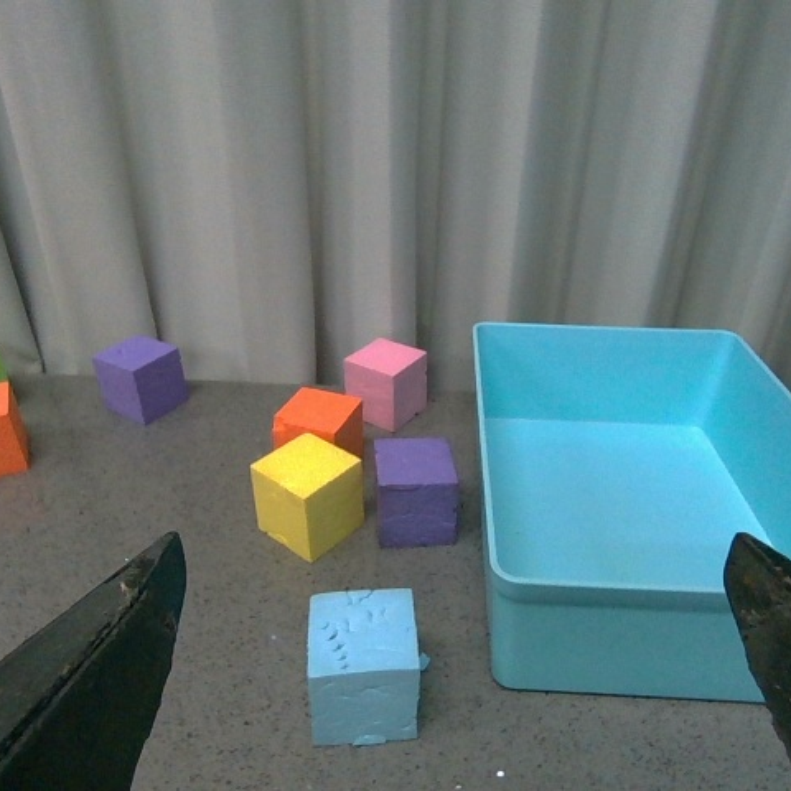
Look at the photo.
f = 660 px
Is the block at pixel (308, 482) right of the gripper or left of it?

Left

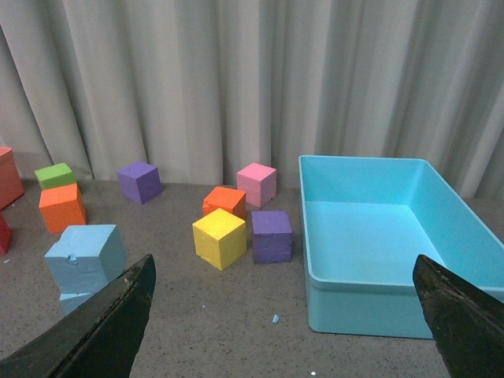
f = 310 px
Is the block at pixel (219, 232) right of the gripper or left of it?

Left

